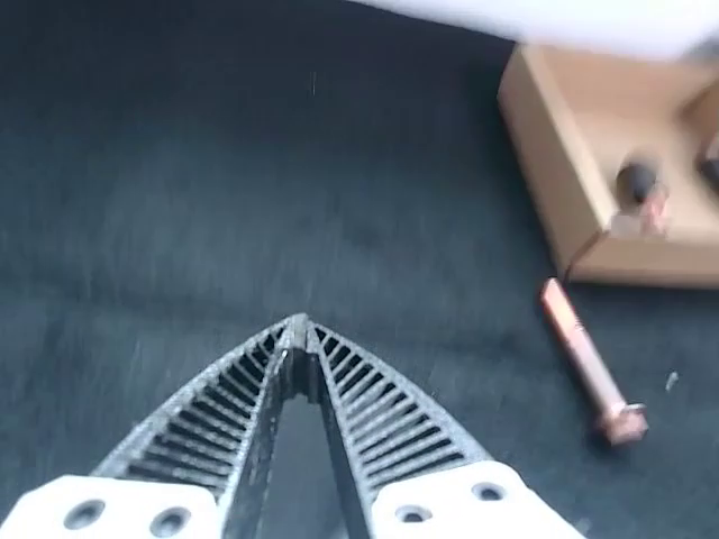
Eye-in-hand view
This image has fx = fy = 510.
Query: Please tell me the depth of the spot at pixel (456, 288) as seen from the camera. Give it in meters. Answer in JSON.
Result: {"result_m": 0.227}
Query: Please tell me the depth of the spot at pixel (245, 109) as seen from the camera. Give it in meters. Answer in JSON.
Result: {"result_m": 0.270}
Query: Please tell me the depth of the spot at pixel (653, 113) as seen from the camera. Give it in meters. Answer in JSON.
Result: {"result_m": 0.348}
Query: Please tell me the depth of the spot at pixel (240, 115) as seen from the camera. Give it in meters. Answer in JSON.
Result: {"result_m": 0.266}
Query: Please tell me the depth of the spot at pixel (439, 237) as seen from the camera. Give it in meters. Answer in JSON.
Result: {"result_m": 0.242}
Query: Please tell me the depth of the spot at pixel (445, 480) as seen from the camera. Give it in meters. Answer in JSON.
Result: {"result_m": 0.079}
